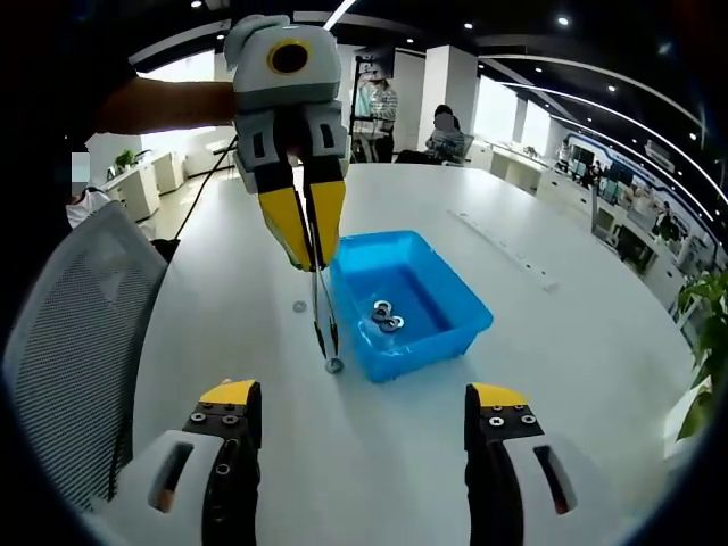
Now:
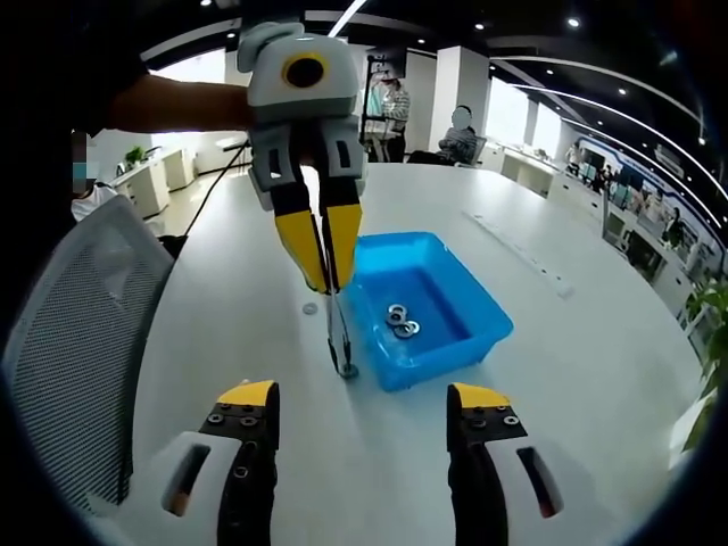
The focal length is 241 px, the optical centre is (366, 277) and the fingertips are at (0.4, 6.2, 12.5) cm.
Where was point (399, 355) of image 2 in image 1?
[384, 348]
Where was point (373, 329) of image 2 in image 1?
[359, 324]
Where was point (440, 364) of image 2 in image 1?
[424, 355]
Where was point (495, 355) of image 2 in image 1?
[477, 346]
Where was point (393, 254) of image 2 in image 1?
[378, 253]
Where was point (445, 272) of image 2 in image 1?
[428, 269]
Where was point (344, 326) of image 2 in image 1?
[330, 309]
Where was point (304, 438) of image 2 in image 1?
[293, 431]
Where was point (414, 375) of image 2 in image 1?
[399, 367]
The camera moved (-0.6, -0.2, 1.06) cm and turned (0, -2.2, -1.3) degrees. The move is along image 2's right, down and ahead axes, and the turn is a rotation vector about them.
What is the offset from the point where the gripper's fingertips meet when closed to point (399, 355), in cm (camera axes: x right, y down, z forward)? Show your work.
Match in image 1: (384, 348)
Lens distortion: small
With the camera's turn undone = (384, 348) rotated by (0, 2.2, 1.3) degrees = (392, 349)
Shift in x = 392 - 399 = -7 px, too small to triangulate
Depth by eye ~ 21.1 cm
Right of the camera ~ 3.0 cm
Down from the camera ~ 7.1 cm
Offset = (right, down, depth) - fingertips = (3.0, 7.1, 21.1) - (0.4, 6.2, 12.5) = (2.6, 0.9, 8.6) cm
Between the fingers? no
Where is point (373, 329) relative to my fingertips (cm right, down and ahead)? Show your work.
Match in image 1: (359, 324)
Lens distortion: small
With the camera's turn undone = (359, 324) rotated by (0, 2.2, 1.3) degrees = (367, 324)
Shift in x = 367 - 373 = -6 px, too small to triangulate
Depth by eye ~ 17.8 cm
Right of the camera = (x - centre x) * depth / focal length = (373 - 366) * 17.8 / 241 = 0.5 cm
Down from the camera = (y - centre y) * depth / focal length = (329 - 277) * 17.8 / 241 = 3.8 cm
Offset = (right, down, depth) - fingertips = (0.5, 3.8, 17.8) - (0.4, 6.2, 12.5) = (0.1, -2.4, 5.3) cm
Between the fingers? no
